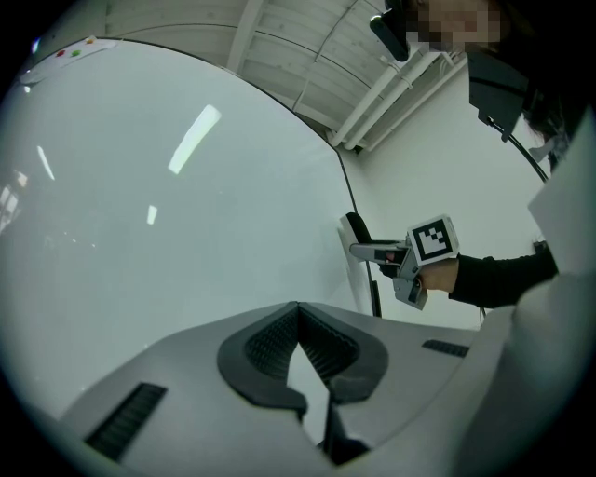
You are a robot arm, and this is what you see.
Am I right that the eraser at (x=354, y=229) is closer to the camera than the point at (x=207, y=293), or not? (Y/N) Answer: N
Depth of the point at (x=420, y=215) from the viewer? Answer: Roughly 95.9 cm from the viewpoint.
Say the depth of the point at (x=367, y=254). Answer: I'd say 24.9 cm.
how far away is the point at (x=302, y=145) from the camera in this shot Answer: Roughly 37.3 cm from the viewpoint.
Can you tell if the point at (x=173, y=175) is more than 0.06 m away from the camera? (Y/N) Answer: Y
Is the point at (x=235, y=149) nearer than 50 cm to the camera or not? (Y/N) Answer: Y
